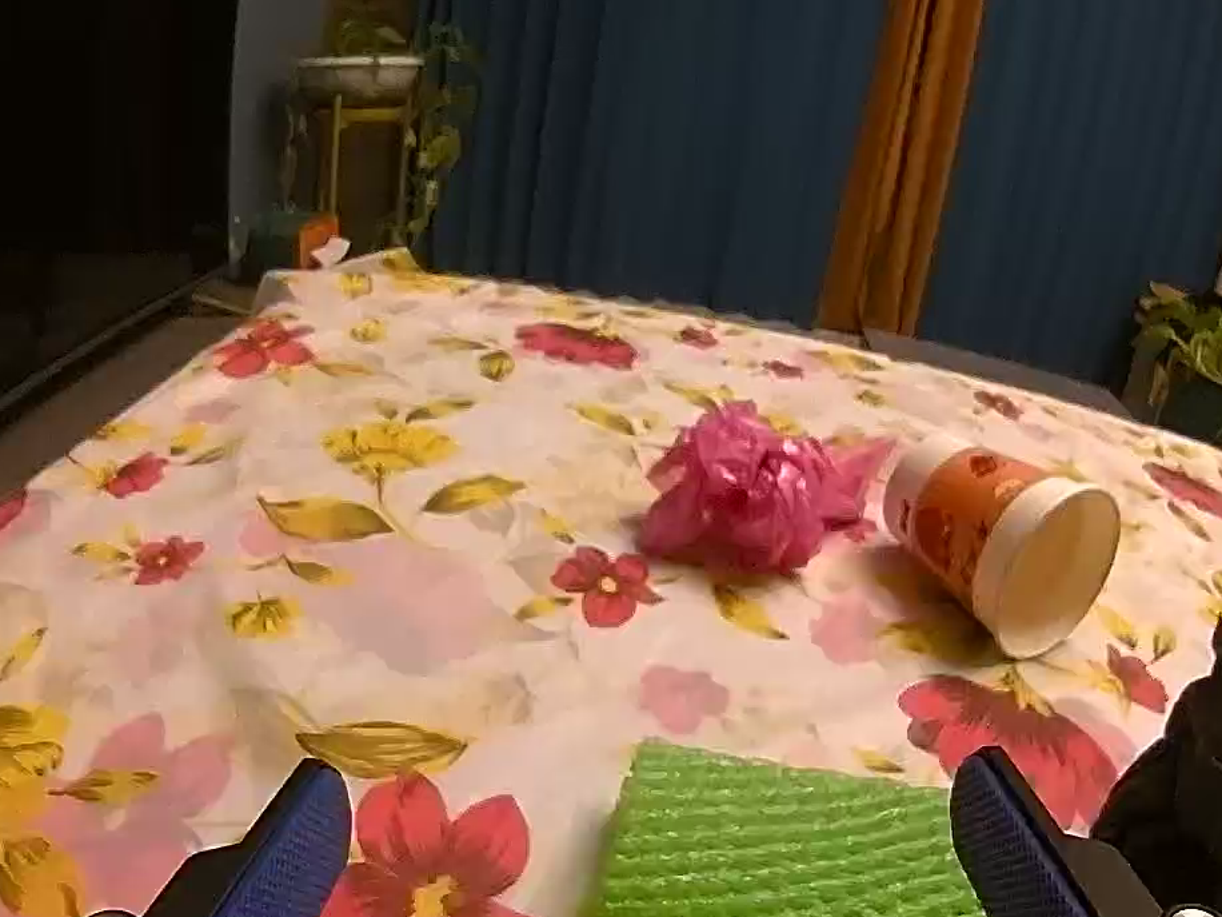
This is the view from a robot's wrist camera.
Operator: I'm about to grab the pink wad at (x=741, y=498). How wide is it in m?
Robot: Approx. 0.058 m
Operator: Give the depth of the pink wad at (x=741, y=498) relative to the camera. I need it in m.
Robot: Approx. 0.289 m
